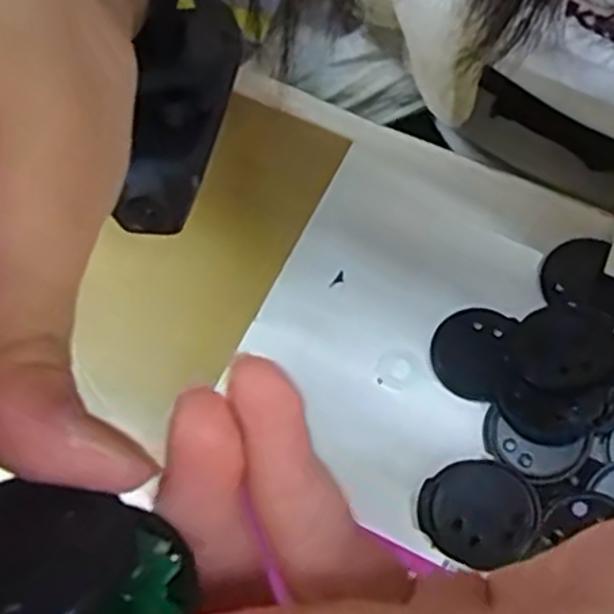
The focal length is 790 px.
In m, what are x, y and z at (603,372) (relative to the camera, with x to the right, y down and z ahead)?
(0.088, 0.019, 0.233)

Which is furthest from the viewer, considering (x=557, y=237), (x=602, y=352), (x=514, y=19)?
(x=557, y=237)

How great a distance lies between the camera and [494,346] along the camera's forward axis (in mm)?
248

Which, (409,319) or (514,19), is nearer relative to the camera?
(514,19)

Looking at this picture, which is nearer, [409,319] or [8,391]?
[8,391]

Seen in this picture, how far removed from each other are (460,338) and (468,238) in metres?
0.037

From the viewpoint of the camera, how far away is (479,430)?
24.0cm

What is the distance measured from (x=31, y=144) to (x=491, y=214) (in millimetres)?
186

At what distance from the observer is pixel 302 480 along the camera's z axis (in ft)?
0.341

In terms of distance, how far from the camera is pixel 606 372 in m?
0.233

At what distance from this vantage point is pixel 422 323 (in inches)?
10.02

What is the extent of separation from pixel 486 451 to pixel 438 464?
0.58 inches

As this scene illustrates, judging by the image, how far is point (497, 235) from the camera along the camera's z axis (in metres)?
0.265

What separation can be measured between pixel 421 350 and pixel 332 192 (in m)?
0.064

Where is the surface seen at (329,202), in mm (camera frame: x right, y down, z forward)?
(8, -36, 272)

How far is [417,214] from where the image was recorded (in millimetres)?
270

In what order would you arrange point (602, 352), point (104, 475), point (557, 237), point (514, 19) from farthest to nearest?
point (557, 237) → point (602, 352) → point (514, 19) → point (104, 475)

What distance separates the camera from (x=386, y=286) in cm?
26.0

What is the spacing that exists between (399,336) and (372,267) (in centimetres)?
2.6

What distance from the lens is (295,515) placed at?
0.104 m

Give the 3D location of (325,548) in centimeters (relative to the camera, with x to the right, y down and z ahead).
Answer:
(0.2, 3.2, 10.5)
